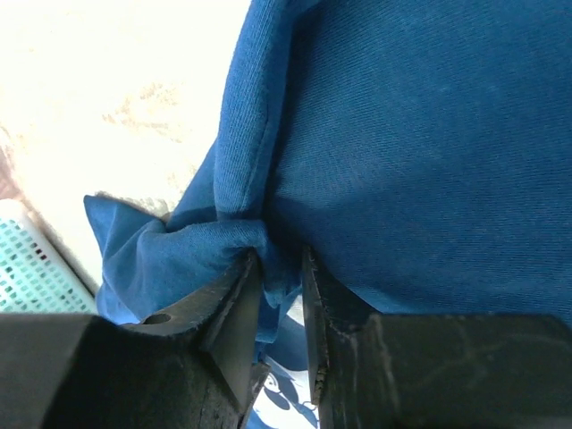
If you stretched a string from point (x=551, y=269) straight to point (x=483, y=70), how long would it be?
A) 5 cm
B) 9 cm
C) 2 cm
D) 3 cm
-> A) 5 cm
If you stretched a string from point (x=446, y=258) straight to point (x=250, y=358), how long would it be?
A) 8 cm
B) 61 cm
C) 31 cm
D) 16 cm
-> A) 8 cm
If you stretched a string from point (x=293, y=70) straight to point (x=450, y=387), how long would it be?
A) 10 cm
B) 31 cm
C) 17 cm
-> A) 10 cm
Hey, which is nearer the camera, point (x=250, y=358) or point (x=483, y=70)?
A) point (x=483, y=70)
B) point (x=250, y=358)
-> A) point (x=483, y=70)
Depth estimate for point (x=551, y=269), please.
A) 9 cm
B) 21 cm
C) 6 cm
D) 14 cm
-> A) 9 cm
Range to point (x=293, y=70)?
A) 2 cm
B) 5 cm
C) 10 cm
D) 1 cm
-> C) 10 cm
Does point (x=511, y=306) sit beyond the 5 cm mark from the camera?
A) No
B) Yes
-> B) Yes
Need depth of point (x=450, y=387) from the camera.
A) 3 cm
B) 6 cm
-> A) 3 cm
